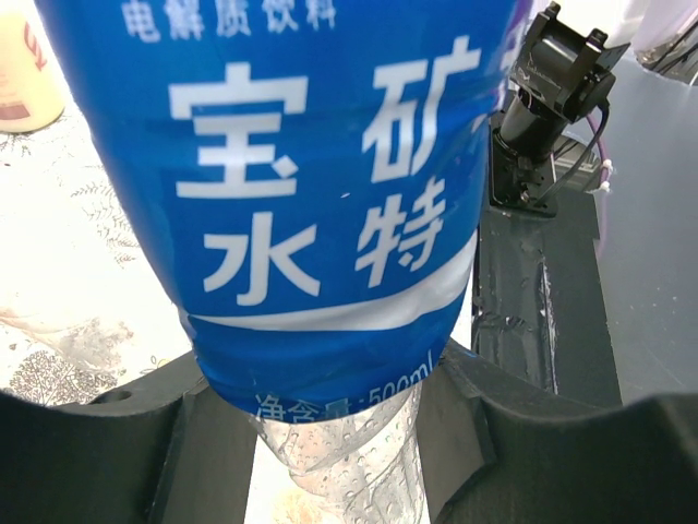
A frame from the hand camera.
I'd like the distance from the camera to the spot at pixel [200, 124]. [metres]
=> 0.046
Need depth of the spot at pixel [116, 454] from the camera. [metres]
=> 0.031
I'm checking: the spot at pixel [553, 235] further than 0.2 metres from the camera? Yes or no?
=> Yes
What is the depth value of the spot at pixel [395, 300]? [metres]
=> 0.065
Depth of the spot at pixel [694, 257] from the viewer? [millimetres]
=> 434
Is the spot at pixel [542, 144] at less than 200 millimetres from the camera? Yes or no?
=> No
